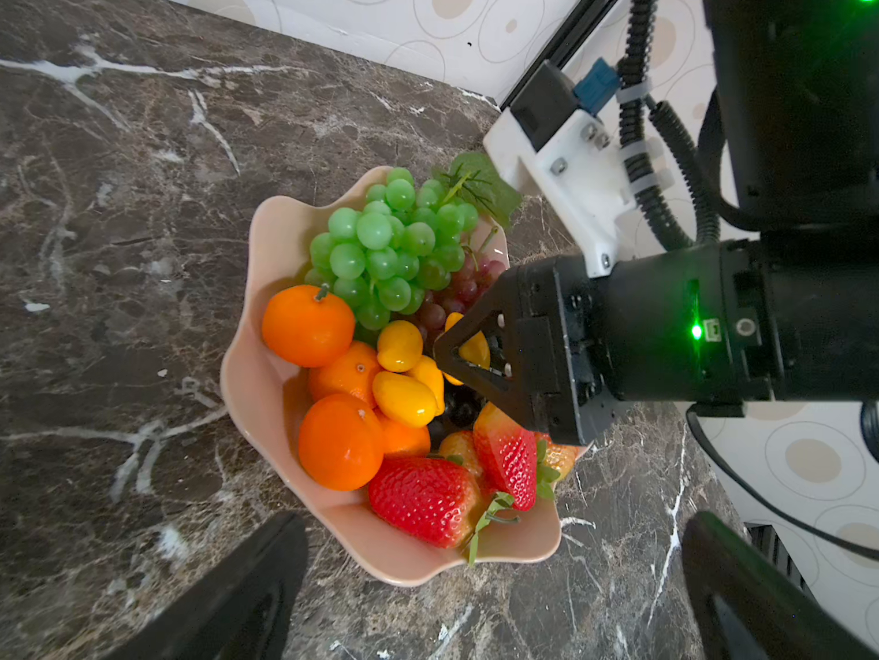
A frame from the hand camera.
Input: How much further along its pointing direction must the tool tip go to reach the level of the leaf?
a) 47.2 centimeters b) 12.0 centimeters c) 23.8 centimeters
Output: c
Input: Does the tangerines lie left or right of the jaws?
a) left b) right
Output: a
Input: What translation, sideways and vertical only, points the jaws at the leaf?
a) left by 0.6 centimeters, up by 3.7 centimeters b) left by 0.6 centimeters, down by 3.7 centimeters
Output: a
